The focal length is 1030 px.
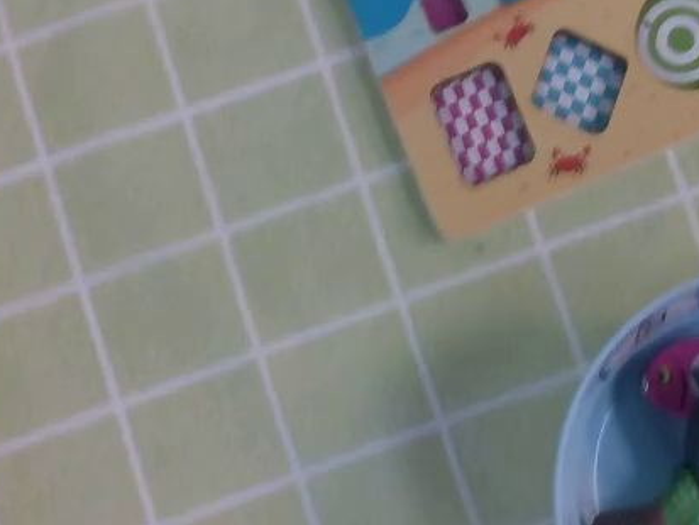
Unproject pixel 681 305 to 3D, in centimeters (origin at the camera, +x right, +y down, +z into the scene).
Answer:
(9.2, 1.2, 28.2)

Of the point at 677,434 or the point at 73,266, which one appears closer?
the point at 677,434

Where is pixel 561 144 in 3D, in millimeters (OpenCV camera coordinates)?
(67, -38, 326)

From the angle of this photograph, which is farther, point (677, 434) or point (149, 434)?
point (149, 434)

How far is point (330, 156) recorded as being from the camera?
338mm

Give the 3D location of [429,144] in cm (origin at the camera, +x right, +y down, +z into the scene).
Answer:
(2.6, -3.8, 33.0)

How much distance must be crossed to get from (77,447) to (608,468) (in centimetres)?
16.8

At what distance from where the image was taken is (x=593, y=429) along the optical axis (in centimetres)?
30.3

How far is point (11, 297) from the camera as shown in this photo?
1.126 feet

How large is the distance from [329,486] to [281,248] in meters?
0.078

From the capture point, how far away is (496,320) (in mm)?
325

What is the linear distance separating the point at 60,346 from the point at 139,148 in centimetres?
6.9

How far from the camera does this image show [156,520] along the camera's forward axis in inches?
12.93

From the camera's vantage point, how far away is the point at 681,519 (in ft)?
0.958

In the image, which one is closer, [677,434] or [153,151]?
[677,434]

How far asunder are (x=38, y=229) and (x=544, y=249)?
0.165 meters

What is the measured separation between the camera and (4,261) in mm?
345

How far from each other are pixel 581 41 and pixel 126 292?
0.168 meters

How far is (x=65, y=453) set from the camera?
0.335 metres

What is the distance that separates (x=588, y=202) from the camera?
32.6cm

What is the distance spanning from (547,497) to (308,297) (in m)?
0.098
